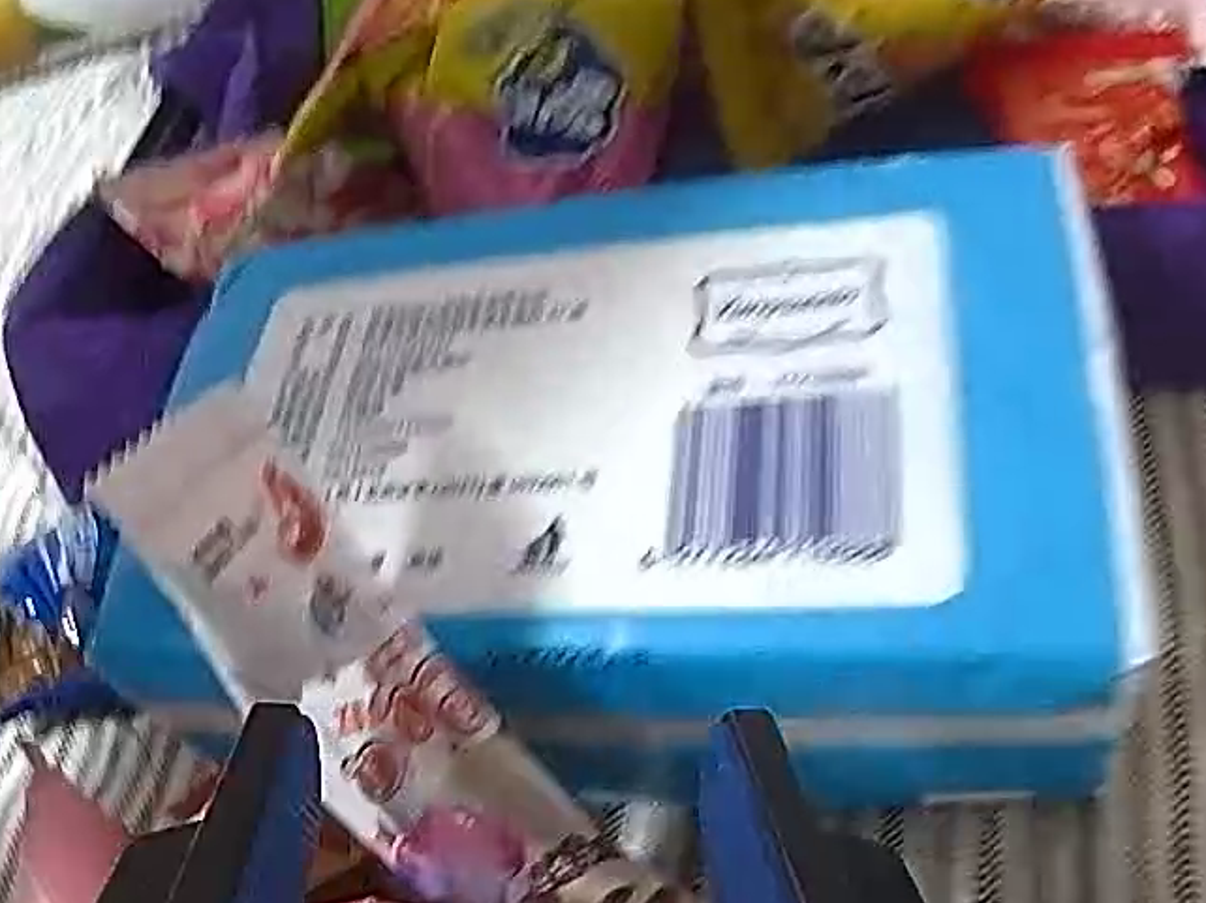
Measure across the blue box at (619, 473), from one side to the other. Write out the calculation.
Physical span ~ 9.5 cm
Edges: (607, 194), (634, 793)
Apparent span = sqrt((634 - 607)**2 + (793 - 194)**2) = 600 px
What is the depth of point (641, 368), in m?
0.163
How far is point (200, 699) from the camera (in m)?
0.175
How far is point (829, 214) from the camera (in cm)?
16.8
